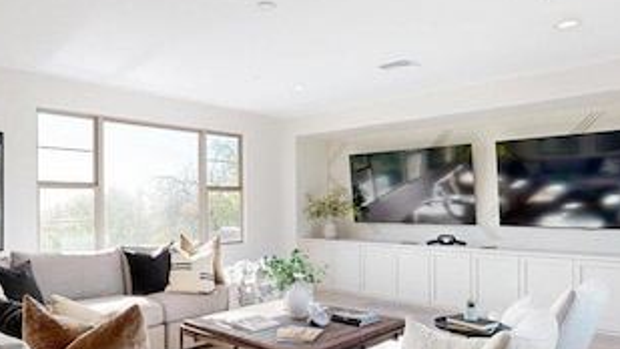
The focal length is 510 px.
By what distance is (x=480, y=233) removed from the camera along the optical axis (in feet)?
21.0

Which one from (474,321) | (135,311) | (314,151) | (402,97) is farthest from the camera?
(314,151)

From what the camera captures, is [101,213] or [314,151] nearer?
[101,213]

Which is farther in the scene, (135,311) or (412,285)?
(412,285)

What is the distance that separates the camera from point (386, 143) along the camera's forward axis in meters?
7.36

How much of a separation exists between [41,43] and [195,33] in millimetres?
1291

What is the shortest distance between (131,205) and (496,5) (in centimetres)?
409

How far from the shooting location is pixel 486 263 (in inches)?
228

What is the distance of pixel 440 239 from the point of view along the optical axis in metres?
6.40

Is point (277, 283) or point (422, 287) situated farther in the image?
point (422, 287)

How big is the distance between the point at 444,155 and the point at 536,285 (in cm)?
192

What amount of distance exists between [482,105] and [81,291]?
4357 mm

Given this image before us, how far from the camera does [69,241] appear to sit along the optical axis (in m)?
5.00

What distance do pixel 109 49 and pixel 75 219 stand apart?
194 centimetres

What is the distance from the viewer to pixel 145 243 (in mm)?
5662

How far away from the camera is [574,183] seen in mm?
5606

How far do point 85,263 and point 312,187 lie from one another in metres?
4.12

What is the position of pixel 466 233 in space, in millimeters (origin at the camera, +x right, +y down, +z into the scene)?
(1903, 759, 6513)

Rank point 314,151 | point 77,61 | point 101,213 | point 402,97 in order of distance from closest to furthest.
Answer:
point 77,61 < point 101,213 < point 402,97 < point 314,151

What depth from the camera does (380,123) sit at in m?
6.52

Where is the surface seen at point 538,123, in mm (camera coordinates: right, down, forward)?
(2512, -546, 6013)

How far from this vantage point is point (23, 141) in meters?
4.67

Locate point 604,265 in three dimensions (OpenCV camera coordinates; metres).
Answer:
(2.74, 0.88, 5.05)
